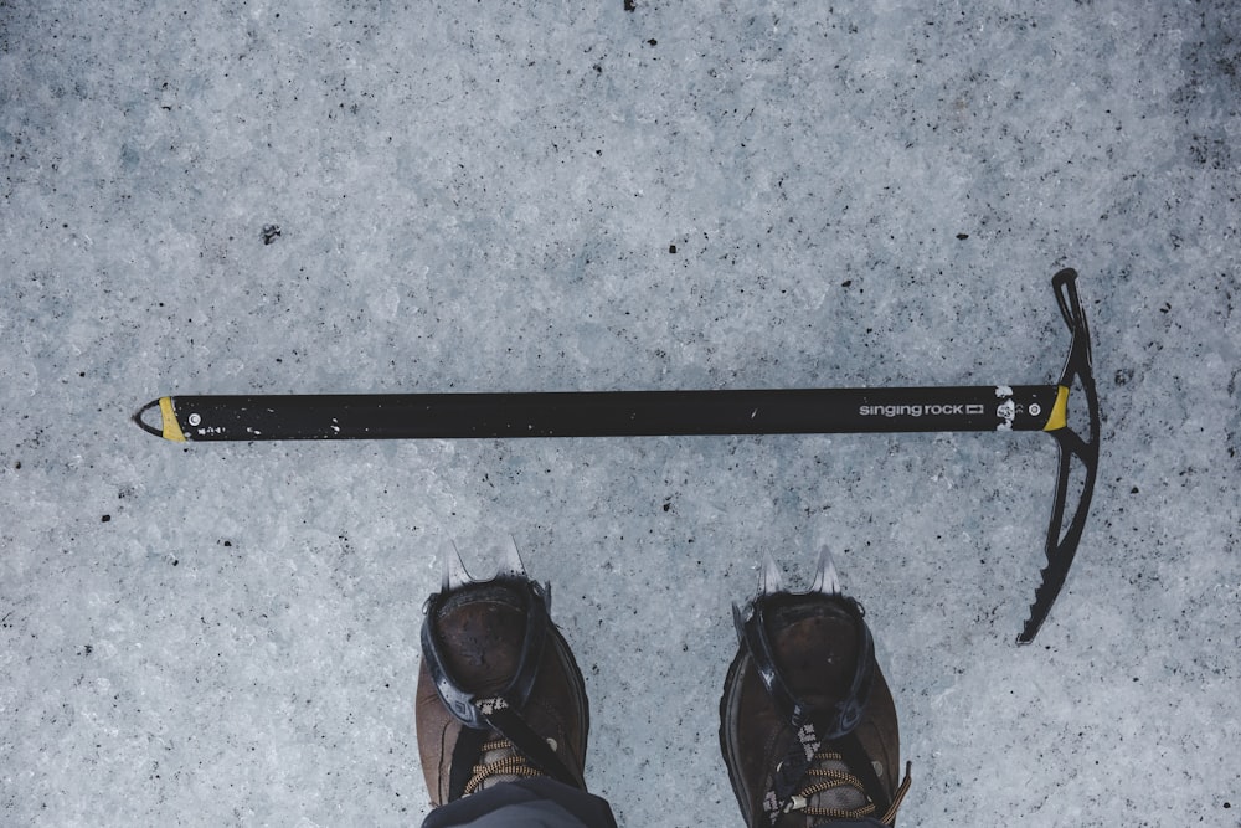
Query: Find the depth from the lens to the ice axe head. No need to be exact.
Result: 62 centimeters
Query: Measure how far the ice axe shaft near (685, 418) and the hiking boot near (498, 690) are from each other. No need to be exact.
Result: 24 centimeters
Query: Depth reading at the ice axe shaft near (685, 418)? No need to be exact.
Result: 59 centimeters
